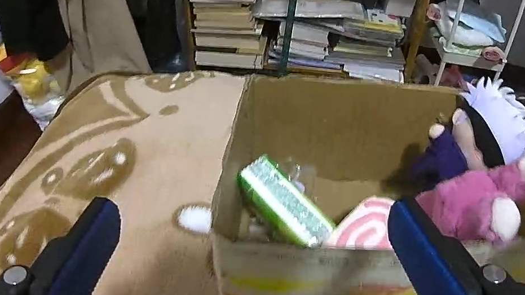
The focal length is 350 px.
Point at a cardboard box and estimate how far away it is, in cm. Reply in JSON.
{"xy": [361, 134], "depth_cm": 28.2}
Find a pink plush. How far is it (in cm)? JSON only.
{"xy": [473, 205], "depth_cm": 15.6}
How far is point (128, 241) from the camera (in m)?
0.263
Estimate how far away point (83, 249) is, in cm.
8.0
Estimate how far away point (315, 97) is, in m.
0.267
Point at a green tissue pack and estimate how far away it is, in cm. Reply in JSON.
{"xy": [273, 195], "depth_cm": 22.5}
